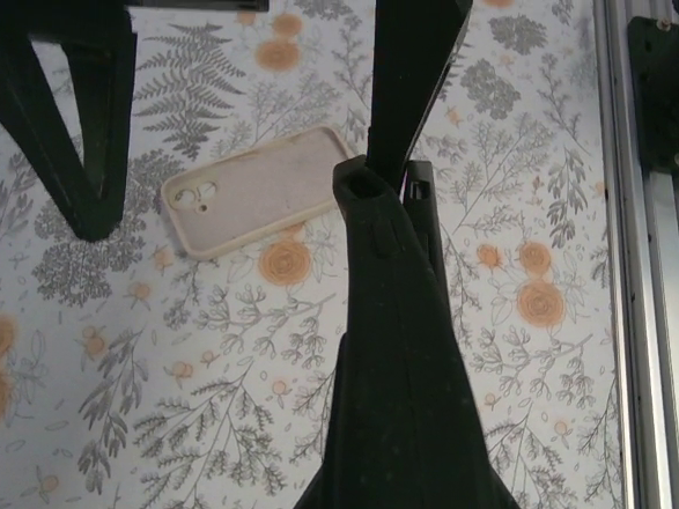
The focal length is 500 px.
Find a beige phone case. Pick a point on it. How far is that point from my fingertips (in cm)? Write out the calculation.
Where the fingertips would meet: at (406, 457), depth ≈ 9.5 cm
Beige phone case: at (256, 191), depth ≈ 40.6 cm
Ahead = object depth − fingertip depth = 40.6 − 9.5 = 31.1 cm
Right of the fingertips ≈ -11.6 cm
Down from the fingertips ≈ -10.3 cm
Straight-line distance = √(ahead² + right² + down²) = √(31.1² + (-11.6)² + (-10.3)²) = 34.8 cm
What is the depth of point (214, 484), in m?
0.319
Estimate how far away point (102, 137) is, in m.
0.162
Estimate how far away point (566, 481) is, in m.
0.347
